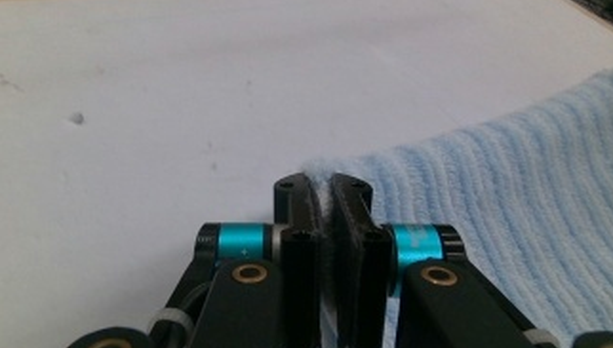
Of the pair point (341, 61) and point (27, 267), the one farther out is point (341, 61).
Of the pair point (492, 37) and point (316, 324), the one farther out is point (492, 37).
Of the pair point (170, 145) and point (303, 329), the one farther out is point (170, 145).
distance from point (27, 267) to point (170, 145) is roughly 71 mm
Relative to the camera, point (290, 219) sits at a depth of 89 mm.
Measured point to point, point (290, 219) and point (492, 37) are 327 mm apart.
